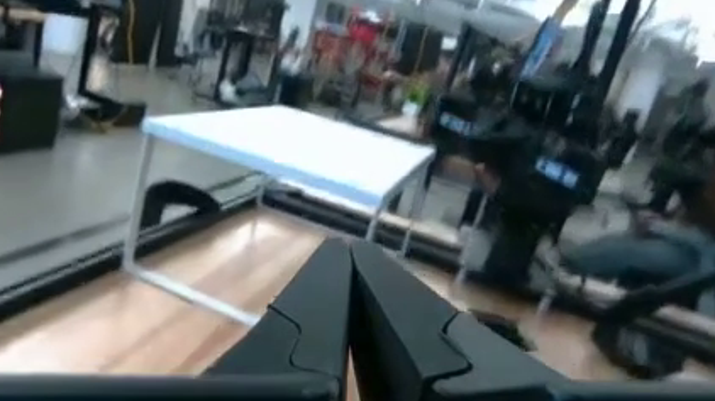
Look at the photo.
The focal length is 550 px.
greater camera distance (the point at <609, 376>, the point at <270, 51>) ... the point at <270, 51>
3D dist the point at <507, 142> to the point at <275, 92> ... 165.0 inches
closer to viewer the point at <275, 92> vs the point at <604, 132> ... the point at <604, 132>
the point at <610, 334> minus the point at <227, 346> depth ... 8.1 inches
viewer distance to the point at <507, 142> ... 22.6 inches
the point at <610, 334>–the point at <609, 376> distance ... 2.9 inches
